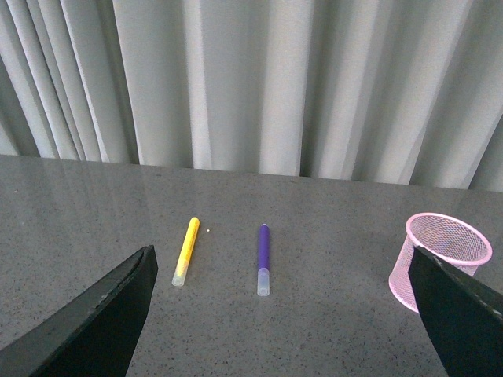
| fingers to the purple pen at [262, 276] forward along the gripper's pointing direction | 22.8 centimeters |
